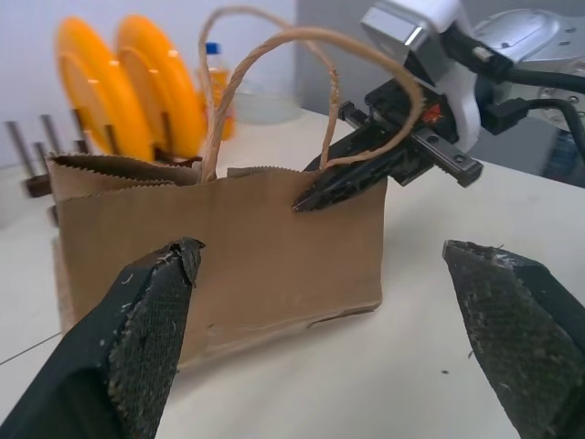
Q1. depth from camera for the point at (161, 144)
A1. 43.8 centimeters

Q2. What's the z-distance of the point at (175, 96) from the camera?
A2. 41.2 centimeters

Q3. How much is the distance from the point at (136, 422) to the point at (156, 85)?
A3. 42.2 centimeters

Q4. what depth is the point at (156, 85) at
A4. 41.5 centimeters

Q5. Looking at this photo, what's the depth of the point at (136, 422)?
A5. 6.4 centimeters

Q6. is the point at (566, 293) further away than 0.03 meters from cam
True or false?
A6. True

